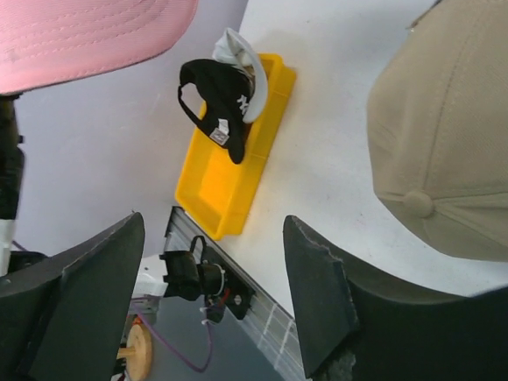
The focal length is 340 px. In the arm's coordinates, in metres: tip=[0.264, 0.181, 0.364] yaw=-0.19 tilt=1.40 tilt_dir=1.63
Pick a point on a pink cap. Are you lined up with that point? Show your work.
Pink cap: at (44, 26)
Where the gripper would land if lowered vertically: right of the image
Gap right in the image ≈ -0.032 m
Gap up in the image ≈ 0.093 m
Image right, in the arm's axes = (cos(yaw), sin(yaw)) = (cos(-0.19), sin(-0.19)) = (0.982, -0.189)
Image up, in the arm's axes = (-sin(yaw), cos(yaw)) = (0.189, 0.982)
Move = gap right × image right + gap up × image up = -0.032 × (0.982, -0.189) + 0.093 × (0.189, 0.982) = (-0.014, 0.097) m
Target = tip + move = (0.264, 0.181) + (-0.014, 0.097) = (0.250, 0.278) m
Length of the move = √((-0.014)² + 0.097²) = 0.098 m
Lined up (within 0.02 m)? 0.098 ≥ 0.02, so no
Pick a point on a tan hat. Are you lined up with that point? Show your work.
Tan hat: at (439, 101)
Where the gripper would land if lowered vertically: right of the image
Gap right in the image ≈ 0.063 m, ignoring height (the point only appears left of the landing spot because of the viewpoint)
Gap up in the image ≈ 0.066 m
Image right, in the arm's axes = (cos(yaw), sin(yaw)) = (cos(-0.19), sin(-0.19)) = (0.982, -0.189)
Image up, in the arm's axes = (-sin(yaw), cos(yaw)) = (0.189, 0.982)
Move = gap right × image right + gap up × image up = 0.063 × (0.982, -0.189) + 0.066 × (0.189, 0.982) = (0.074, 0.053) m
Target = tip + move = (0.264, 0.181) + (0.074, 0.053) = (0.338, 0.234) m
Length of the move = √(0.074² + 0.053²) = 0.091 m
Lined up (within 0.02 m)? 0.091 ≥ 0.02, so no
